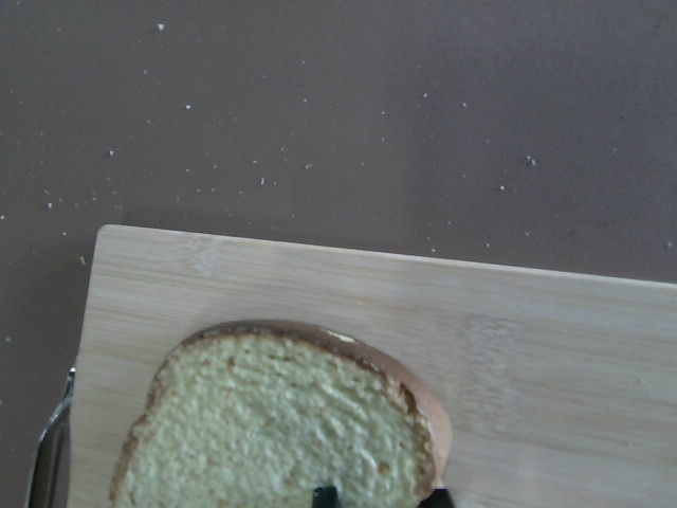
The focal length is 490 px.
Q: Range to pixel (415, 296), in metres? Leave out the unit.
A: 0.17
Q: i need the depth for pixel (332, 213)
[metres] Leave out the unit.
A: 0.20
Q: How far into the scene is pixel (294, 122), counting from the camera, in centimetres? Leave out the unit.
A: 21
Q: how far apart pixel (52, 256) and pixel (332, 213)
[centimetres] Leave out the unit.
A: 14
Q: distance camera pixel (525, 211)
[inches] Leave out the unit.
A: 7
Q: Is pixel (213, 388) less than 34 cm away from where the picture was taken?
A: yes
